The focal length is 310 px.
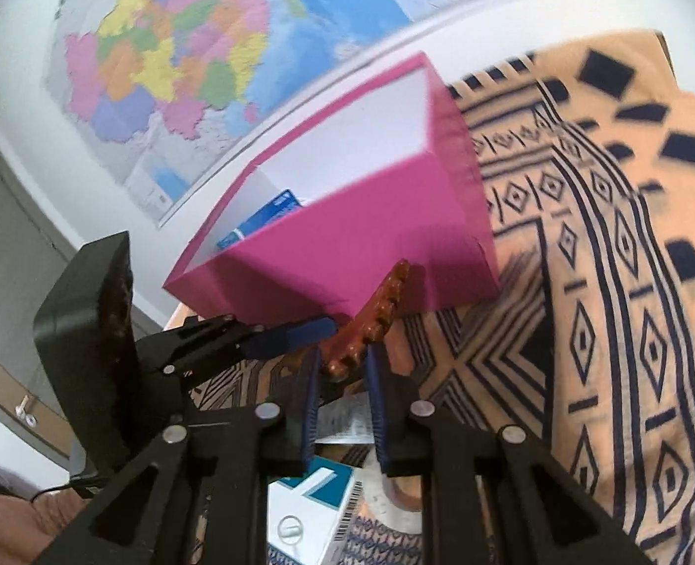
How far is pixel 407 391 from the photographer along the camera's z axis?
9.1 centimetres

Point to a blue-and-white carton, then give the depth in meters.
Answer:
(315, 514), 0.123 meters

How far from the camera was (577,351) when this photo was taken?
0.115 m

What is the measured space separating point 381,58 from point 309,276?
0.292 meters

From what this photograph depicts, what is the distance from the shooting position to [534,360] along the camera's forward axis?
0.424ft

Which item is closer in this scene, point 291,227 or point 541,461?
point 541,461

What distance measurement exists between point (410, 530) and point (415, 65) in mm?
375

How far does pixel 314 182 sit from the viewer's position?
0.421 metres

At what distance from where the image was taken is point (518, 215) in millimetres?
195

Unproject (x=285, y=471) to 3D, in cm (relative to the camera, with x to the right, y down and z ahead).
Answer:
(-1.6, 5.0, 6.9)

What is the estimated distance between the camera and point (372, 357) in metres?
0.108

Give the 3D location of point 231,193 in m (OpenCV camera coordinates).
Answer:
(-0.155, -0.118, 0.375)

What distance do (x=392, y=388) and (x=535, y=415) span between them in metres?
0.081

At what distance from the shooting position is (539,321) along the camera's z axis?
13.9 centimetres

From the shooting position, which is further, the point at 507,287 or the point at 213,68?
the point at 213,68

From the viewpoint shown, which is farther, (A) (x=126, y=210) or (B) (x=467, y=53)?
(A) (x=126, y=210)

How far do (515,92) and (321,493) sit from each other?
0.389 m

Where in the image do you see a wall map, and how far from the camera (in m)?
(166, 73), 0.358 m

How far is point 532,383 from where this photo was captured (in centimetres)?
12.2
